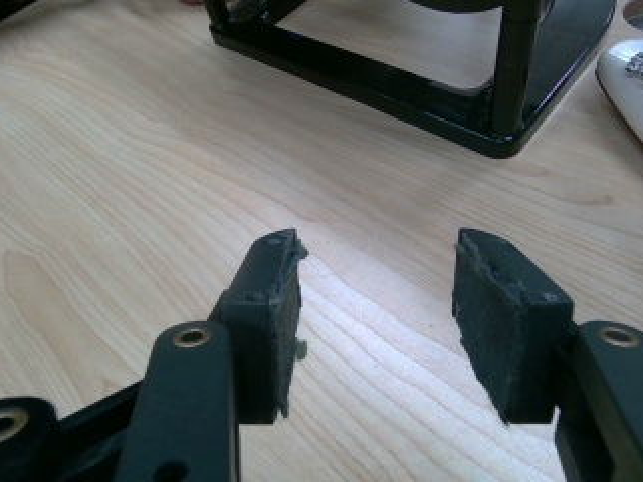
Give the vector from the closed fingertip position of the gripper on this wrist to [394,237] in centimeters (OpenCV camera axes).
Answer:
(2.4, -0.8, 11.2)

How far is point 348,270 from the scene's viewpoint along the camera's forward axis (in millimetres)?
219

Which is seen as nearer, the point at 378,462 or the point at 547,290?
the point at 547,290

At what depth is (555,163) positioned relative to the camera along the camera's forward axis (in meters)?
0.227

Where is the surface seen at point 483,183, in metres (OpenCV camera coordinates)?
(0.087, -0.031, 0.230)

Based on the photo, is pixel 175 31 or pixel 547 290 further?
pixel 175 31

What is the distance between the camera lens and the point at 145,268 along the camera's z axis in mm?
249

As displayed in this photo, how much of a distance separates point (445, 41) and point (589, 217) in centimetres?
16.7

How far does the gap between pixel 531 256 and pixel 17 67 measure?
1.534 feet

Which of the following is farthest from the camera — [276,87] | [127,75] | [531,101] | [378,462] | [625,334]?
[127,75]

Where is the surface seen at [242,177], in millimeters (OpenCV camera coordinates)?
(-48, -39, 271)

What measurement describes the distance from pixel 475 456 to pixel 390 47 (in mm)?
267

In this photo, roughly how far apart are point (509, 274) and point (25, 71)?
47.5cm

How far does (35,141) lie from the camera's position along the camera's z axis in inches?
13.46

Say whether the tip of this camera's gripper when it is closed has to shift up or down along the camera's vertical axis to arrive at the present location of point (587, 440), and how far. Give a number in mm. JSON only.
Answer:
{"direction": "down", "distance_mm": 24}

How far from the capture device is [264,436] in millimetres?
184

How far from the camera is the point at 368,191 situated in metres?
0.244

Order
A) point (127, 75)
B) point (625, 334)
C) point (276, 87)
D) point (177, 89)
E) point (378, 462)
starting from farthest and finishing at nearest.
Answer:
point (127, 75) → point (177, 89) → point (276, 87) → point (378, 462) → point (625, 334)

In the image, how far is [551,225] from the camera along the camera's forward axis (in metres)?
0.207

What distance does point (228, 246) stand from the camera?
0.245 meters

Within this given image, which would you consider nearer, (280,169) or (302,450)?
(302,450)

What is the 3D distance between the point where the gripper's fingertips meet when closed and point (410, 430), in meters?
0.095

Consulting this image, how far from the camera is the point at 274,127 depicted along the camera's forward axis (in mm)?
291

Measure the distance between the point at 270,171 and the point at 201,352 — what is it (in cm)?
21.1

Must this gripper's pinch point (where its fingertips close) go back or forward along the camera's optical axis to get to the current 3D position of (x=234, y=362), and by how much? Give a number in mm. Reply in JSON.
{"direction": "back", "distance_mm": 39}

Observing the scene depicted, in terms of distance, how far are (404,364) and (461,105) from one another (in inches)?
5.98

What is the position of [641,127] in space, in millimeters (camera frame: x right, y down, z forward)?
(158, -56, 206)
